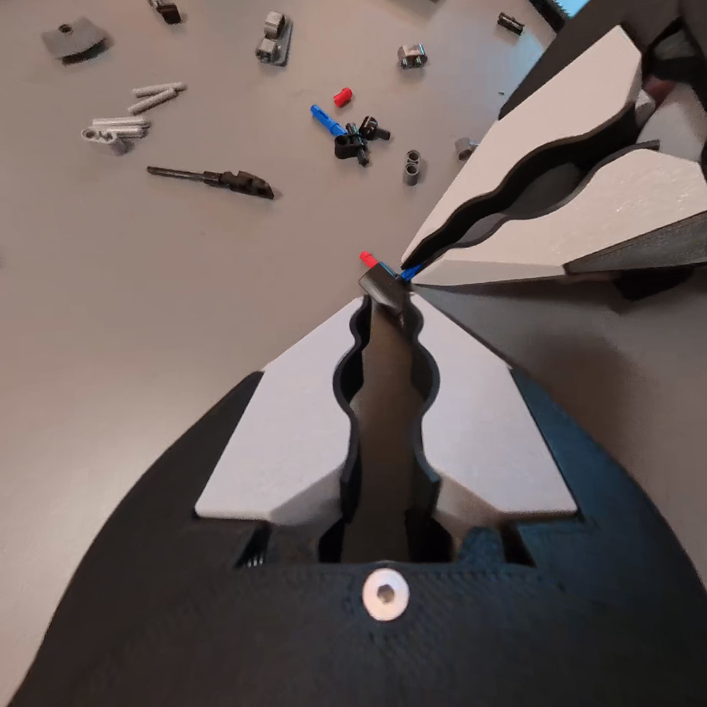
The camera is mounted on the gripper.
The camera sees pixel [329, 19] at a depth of 8 inches.
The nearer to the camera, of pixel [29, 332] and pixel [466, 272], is pixel [466, 272].
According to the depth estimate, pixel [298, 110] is 8 inches from the camera.
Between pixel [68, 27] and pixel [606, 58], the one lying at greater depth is pixel [68, 27].
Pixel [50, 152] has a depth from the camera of 7 inches.
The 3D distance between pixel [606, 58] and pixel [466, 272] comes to 3 inches.
